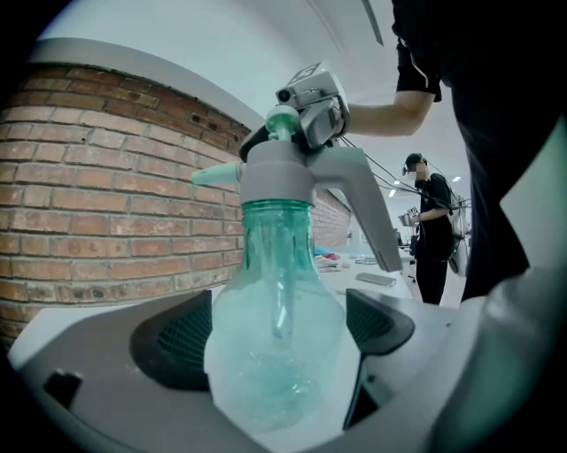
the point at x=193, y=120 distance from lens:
0.354 metres
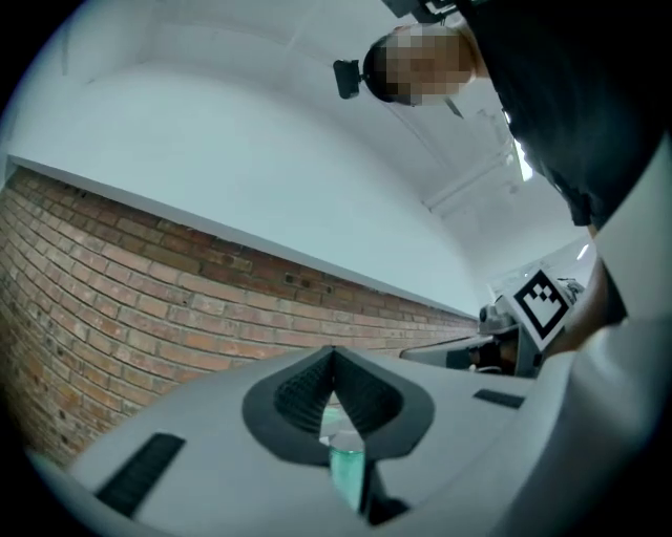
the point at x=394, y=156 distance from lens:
1.594 metres
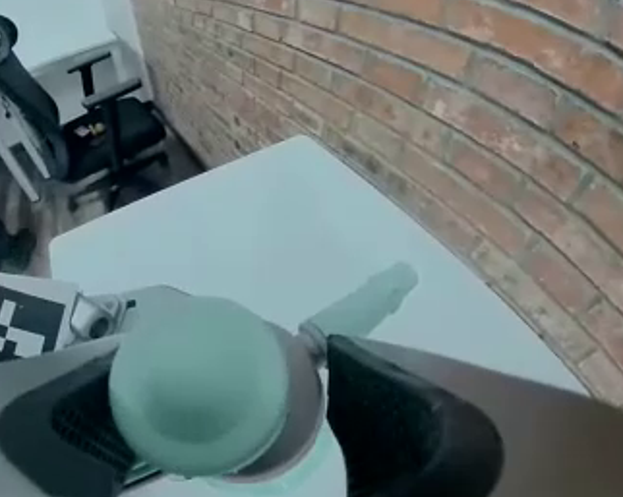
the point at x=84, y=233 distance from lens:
0.428 metres
